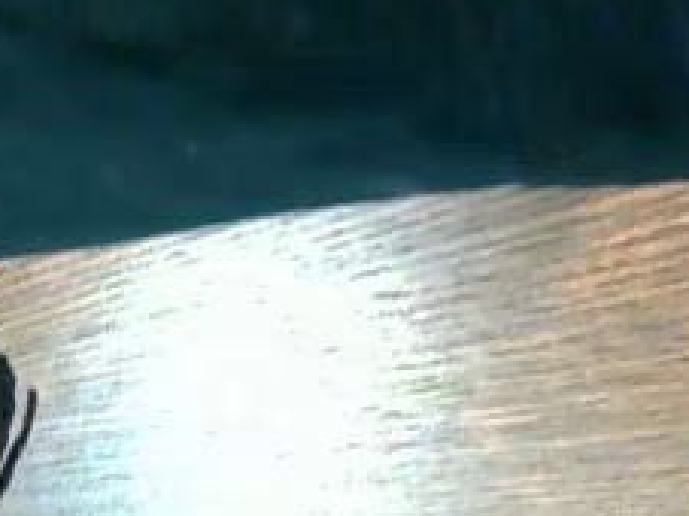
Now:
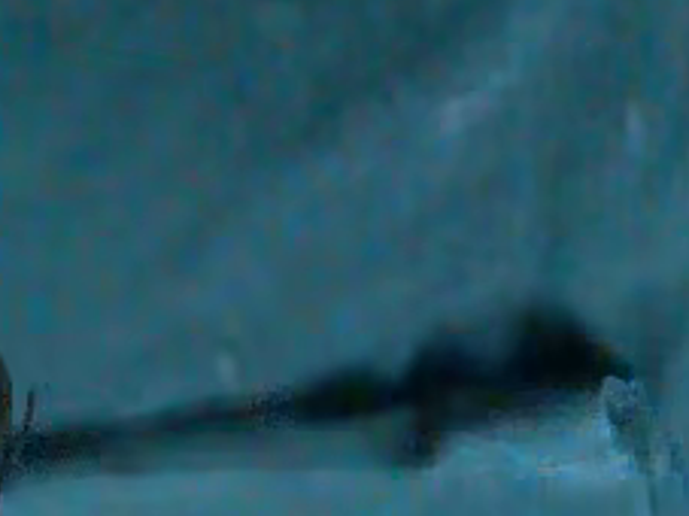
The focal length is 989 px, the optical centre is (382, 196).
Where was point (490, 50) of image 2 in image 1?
out of view
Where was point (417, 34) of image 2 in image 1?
out of view
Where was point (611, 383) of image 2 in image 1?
out of view
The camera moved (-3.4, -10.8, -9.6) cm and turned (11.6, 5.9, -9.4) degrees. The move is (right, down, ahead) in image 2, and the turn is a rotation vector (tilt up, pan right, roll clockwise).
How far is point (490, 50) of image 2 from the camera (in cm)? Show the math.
Match in image 1: out of view, so can't triangulate
Depth ≈ 16.9 cm
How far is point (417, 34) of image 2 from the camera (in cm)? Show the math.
Match in image 1: out of view, so can't triangulate
Depth ≈ 17.2 cm
